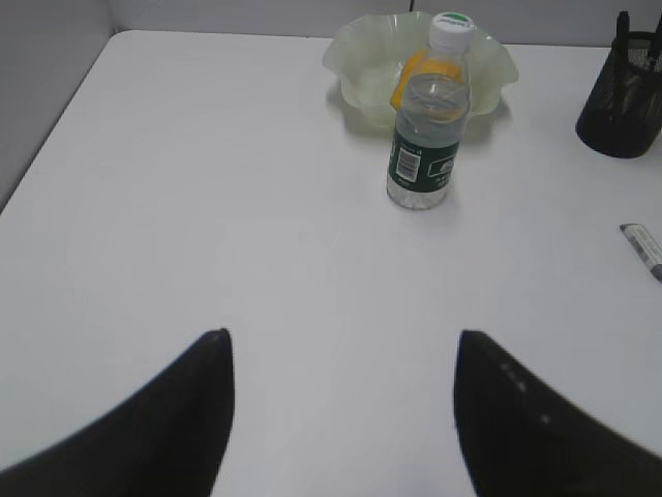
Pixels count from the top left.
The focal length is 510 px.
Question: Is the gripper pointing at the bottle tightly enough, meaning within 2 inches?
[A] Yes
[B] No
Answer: [B]

